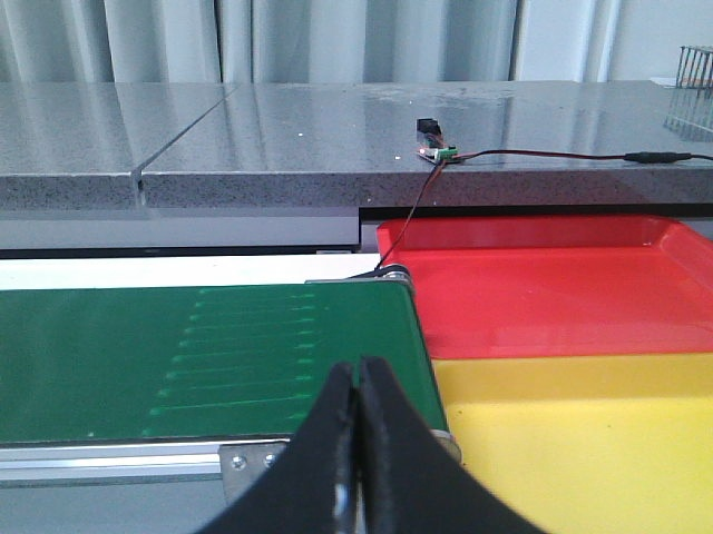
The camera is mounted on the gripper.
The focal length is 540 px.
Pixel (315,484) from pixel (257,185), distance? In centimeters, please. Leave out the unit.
49.9

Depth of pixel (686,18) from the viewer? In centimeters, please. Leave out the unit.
106.1

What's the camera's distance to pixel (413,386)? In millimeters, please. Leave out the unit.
285

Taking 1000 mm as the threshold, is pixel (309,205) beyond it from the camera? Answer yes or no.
no

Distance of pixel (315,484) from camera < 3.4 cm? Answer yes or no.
no

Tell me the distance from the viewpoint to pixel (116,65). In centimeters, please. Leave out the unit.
108.8

